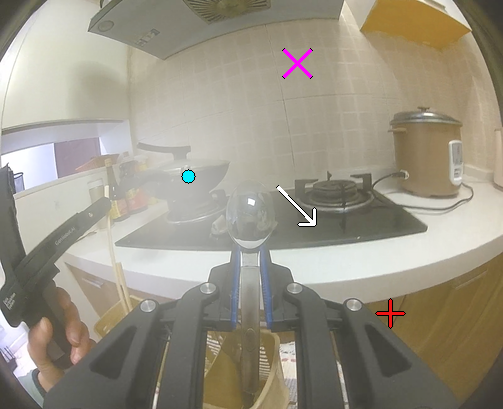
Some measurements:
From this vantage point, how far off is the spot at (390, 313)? The camera sees the spot at (390, 313) at a depth of 23.1cm.
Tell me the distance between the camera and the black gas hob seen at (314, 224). The black gas hob seen at (314, 224) appears at a camera distance of 37.4cm.
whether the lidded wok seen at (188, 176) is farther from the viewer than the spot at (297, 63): nope
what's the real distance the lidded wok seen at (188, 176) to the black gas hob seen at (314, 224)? The actual distance between the lidded wok seen at (188, 176) and the black gas hob seen at (314, 224) is close to 31.6cm.
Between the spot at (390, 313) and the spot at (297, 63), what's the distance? The 3D distance between the spot at (390, 313) and the spot at (297, 63) comes to 86.5cm.
